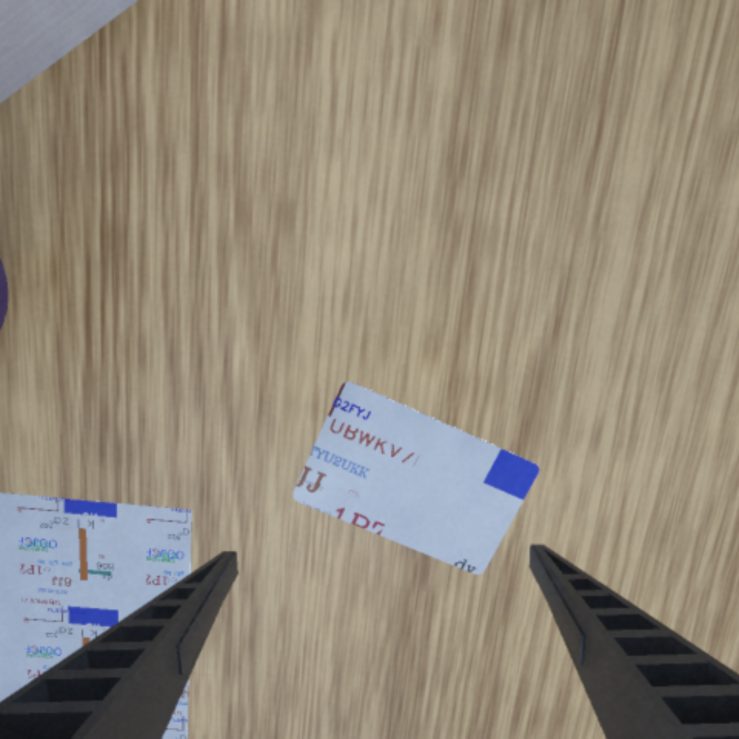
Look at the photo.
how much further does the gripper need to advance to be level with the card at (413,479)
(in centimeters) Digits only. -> 4.1
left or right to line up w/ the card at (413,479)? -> right
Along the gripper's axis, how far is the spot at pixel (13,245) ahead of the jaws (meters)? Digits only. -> 0.040
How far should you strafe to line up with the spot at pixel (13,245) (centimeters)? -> 13.3 to the left
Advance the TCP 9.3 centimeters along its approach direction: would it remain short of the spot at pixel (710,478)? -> Nope.
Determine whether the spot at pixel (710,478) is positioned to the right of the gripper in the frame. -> Yep.
